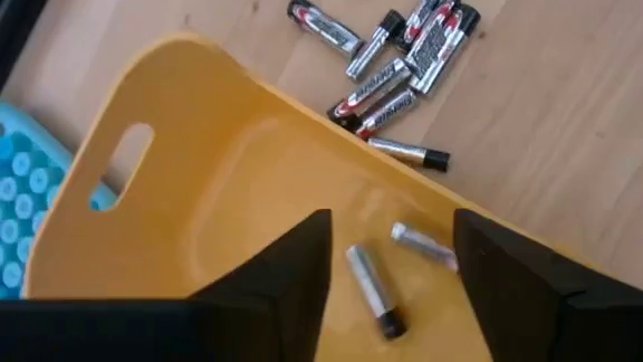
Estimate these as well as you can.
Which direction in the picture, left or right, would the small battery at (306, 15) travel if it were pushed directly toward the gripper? right
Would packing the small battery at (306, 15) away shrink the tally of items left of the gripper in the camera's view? yes
